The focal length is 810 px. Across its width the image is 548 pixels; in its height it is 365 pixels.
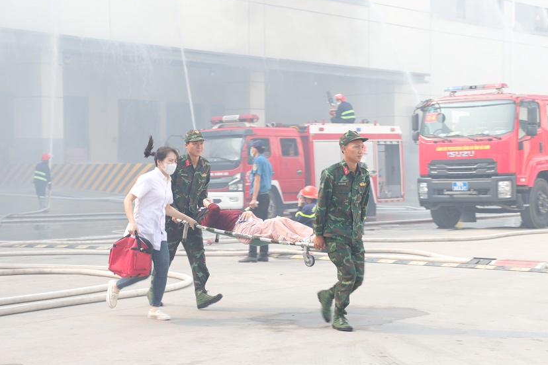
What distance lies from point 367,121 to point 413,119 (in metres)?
4.19

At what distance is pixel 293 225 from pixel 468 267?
223 centimetres

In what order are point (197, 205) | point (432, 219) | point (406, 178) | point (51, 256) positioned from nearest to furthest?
point (197, 205), point (51, 256), point (432, 219), point (406, 178)

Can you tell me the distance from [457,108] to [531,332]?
32.7ft

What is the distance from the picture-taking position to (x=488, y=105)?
15374 mm

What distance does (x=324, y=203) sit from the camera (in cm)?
632

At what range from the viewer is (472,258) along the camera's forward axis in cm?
1061

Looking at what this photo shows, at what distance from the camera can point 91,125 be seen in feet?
119

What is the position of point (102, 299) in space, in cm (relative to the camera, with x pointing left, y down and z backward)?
(163, 111, -771)

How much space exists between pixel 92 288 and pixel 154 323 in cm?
143

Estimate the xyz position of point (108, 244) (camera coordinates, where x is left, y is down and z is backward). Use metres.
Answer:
(2.68, 1.01, -13.07)

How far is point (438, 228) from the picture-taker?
658 inches

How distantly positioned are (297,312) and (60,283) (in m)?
3.13

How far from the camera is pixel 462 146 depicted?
15407 millimetres

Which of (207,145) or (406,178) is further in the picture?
(406,178)

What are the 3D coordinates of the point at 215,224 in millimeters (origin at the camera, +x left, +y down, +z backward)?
(571, 410, -7888)

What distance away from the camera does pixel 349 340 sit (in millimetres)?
5939

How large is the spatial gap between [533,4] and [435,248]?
34041mm

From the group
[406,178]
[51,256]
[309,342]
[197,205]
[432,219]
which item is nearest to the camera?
[309,342]

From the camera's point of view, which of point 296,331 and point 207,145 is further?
point 207,145

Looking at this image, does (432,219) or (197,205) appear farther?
(432,219)

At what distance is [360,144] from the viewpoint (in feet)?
20.6

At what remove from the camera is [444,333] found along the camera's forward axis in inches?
244
